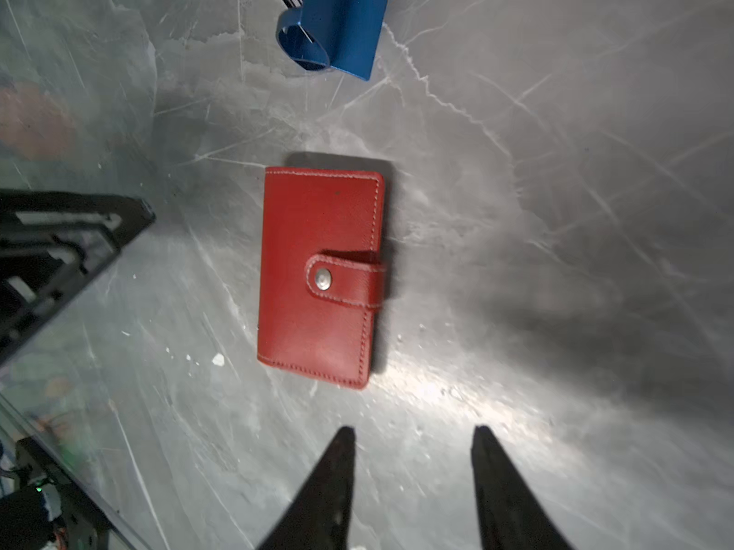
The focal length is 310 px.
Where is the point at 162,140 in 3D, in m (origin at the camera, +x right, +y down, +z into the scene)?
(-0.158, -0.099, 0.259)

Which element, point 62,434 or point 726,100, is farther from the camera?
point 62,434

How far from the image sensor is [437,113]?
0.471 ft

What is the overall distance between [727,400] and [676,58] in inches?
4.56

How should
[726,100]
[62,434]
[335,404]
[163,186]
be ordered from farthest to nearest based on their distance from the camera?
[62,434], [163,186], [335,404], [726,100]

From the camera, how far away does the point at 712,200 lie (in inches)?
3.75

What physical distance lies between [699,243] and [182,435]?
347 millimetres

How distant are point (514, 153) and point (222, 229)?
19.4 centimetres

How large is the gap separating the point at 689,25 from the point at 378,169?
12.9cm

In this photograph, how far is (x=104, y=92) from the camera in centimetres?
29.9

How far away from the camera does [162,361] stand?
281 millimetres

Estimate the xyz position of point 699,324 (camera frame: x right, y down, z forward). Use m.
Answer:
(0.121, 0.017, 0.100)

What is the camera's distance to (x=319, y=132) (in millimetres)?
180

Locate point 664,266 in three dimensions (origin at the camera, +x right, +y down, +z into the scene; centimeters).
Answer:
(11.1, -0.3, 10.4)

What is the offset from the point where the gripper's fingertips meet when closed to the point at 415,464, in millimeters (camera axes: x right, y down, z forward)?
(15, 44, 68)

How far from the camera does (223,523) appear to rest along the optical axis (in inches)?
9.97

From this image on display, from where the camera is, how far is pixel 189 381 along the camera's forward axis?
26.3 cm

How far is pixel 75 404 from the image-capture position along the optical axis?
0.37 meters

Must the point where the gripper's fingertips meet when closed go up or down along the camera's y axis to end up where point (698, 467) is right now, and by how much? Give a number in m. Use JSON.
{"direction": "down", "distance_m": 0.018}

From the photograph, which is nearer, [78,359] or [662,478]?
[662,478]

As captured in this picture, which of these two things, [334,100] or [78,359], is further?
[78,359]

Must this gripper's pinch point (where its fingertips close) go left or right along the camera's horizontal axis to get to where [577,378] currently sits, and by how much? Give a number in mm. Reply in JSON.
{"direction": "right", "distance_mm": 77}

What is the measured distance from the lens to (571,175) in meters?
0.12

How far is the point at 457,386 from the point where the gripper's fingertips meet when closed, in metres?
0.06

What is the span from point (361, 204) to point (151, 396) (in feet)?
0.87

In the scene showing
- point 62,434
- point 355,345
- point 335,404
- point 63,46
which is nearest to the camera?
point 355,345
